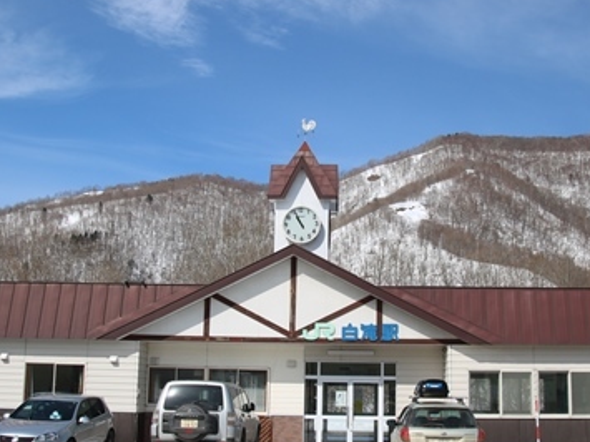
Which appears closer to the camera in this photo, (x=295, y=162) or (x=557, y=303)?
(x=557, y=303)

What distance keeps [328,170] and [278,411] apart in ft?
26.2

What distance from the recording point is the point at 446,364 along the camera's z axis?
23924mm

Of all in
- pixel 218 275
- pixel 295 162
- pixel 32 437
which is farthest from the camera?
pixel 218 275

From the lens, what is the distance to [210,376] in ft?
80.4

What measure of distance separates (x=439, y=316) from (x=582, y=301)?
394cm

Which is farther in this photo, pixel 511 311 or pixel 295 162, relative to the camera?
pixel 295 162

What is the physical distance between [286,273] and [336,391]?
3.54 m

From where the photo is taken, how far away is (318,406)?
951 inches

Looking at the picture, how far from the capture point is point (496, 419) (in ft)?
77.0

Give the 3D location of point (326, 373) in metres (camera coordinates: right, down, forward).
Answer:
(0.85, 4.10, 24.29)

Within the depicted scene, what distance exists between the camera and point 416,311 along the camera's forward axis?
74.9ft

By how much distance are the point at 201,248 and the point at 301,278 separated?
39.2 m

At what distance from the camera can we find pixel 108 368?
79.9ft

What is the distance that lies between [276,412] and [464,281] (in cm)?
5370

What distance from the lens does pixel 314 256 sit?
2327cm

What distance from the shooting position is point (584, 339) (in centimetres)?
2325

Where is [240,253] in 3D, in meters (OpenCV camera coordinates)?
(-3.17, 1.89, 52.63)

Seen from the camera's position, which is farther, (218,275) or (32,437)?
(218,275)

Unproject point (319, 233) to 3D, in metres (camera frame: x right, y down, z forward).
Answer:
(0.76, 0.38, 27.30)

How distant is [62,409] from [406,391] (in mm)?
9313

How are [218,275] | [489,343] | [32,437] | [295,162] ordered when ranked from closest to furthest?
[32,437] < [489,343] < [295,162] < [218,275]

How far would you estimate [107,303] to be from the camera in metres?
24.4
